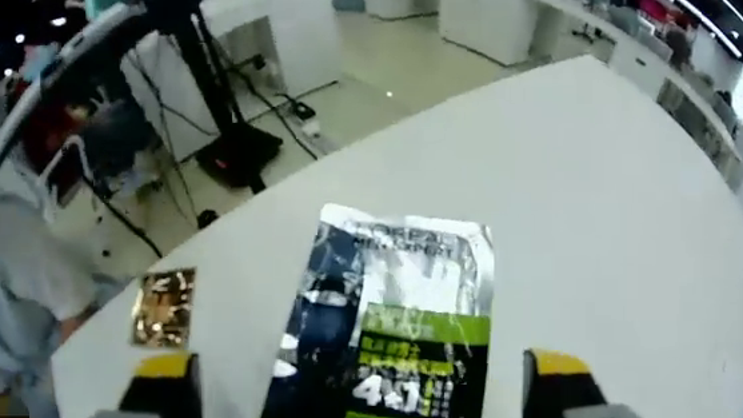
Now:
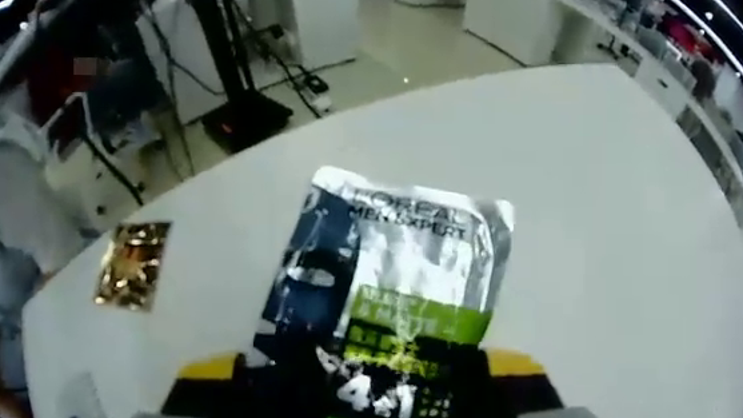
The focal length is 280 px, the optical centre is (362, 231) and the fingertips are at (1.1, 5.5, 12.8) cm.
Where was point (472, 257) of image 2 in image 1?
[460, 271]
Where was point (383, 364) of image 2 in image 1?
[391, 366]
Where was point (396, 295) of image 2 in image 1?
[398, 309]
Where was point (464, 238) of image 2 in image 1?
[452, 256]
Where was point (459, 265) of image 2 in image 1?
[449, 279]
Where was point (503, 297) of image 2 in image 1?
[495, 302]
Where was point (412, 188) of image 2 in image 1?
[405, 218]
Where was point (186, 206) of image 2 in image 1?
[206, 252]
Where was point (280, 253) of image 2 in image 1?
[298, 280]
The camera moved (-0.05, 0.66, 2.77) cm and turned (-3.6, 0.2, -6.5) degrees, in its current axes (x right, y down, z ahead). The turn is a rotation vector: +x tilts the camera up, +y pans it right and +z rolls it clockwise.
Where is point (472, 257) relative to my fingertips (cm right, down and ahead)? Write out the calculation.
In image 1: (460, 271)
Lens distortion: too large to triangulate
Depth by eye ≈ 14.5 cm
Right of the camera ≈ 6.1 cm
Down from the camera ≈ 1.4 cm
From the fingertips = (right, down, depth) - fingertips = (6.1, 1.4, 14.5) - (1.1, 5.5, 12.8) = (5.0, -4.1, 1.7) cm
Would the fingertips close on that exact spot? no
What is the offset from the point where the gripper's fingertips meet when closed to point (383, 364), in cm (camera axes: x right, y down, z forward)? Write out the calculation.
In image 1: (391, 366)
Lens distortion: too large to triangulate
Depth by eye ≈ 11.9 cm
Right of the camera ≈ 1.0 cm
Down from the camera ≈ 6.2 cm
From the fingertips = (right, down, depth) - fingertips = (1.0, 6.2, 11.9) - (1.1, 5.5, 12.8) = (-0.1, 0.7, -0.9) cm
Would the fingertips close on that exact spot? yes
